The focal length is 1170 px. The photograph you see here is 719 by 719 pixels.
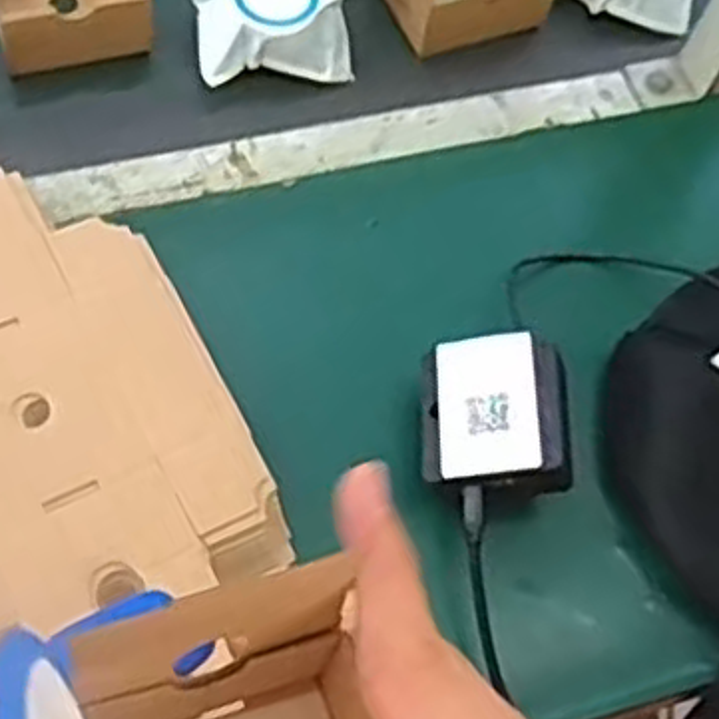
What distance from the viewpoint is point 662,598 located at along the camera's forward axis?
634 millimetres

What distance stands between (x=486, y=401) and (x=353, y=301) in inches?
5.99

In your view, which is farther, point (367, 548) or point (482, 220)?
point (482, 220)

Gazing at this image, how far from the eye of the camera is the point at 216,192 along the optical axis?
28.19 inches

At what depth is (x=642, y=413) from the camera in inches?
26.06

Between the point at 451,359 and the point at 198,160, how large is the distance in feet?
0.691

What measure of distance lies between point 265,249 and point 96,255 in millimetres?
114

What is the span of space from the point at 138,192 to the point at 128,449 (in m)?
0.188

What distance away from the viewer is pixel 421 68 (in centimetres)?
81.7

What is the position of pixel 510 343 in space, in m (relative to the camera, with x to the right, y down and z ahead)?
(0.080, -0.009, 0.639)

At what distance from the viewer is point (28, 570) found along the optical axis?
55.8 centimetres

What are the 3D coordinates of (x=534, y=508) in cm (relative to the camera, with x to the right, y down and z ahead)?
(9.6, 8.2, 66.5)

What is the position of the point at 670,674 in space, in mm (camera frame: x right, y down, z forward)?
(153, 156, 604)

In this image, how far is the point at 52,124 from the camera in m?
0.759

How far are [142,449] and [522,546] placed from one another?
0.217 m

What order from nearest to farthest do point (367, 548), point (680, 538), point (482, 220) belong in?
point (367, 548) → point (680, 538) → point (482, 220)

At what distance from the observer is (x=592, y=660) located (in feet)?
2.009

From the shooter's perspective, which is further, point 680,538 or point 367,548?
point 680,538

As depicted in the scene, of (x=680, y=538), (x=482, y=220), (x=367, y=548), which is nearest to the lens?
(x=367, y=548)

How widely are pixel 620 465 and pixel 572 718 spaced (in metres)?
0.140

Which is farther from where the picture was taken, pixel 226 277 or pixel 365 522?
pixel 226 277

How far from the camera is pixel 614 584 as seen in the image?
2.101ft

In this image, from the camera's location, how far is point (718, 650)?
1.999 feet
